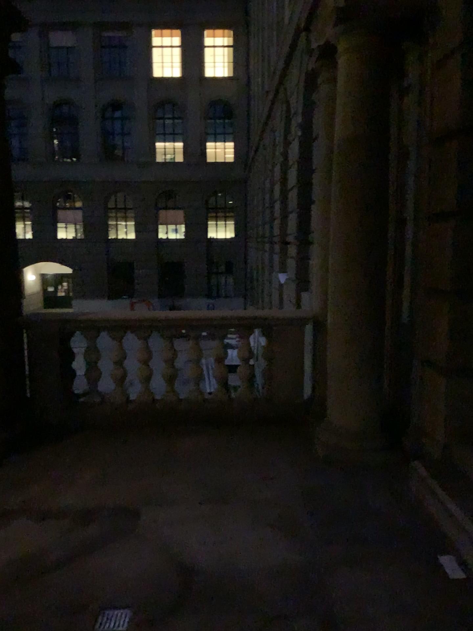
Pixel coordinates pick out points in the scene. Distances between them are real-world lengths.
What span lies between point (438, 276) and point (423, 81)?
131 centimetres

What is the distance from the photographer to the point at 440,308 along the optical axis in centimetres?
366

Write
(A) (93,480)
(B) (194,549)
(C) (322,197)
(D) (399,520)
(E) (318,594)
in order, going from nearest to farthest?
(E) (318,594) → (B) (194,549) → (D) (399,520) → (A) (93,480) → (C) (322,197)

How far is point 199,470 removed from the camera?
3.70 m

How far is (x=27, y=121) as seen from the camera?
15.1 ft

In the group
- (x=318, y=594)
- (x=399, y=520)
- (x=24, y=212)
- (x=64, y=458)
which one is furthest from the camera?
(x=24, y=212)

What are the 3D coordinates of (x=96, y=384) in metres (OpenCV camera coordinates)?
(-1.23, 0.67, 4.61)

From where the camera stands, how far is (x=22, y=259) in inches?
180

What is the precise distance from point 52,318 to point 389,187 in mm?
3028

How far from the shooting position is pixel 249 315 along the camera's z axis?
4.57m

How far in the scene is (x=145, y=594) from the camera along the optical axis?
2436 millimetres

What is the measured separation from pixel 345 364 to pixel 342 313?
38cm

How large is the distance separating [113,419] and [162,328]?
92 centimetres

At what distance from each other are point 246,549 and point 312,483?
883mm

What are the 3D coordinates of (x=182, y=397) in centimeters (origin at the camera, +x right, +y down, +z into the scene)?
(-48, 79, 469)

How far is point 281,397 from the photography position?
15.1 ft

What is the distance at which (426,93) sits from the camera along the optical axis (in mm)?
3502

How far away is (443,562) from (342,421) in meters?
1.38

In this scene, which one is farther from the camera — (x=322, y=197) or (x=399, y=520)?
(x=322, y=197)

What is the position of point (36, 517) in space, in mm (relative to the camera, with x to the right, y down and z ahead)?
(-1174, 1236, 3094)

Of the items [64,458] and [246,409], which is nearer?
[64,458]

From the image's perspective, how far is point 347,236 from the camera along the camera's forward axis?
145 inches

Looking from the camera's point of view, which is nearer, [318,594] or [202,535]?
[318,594]
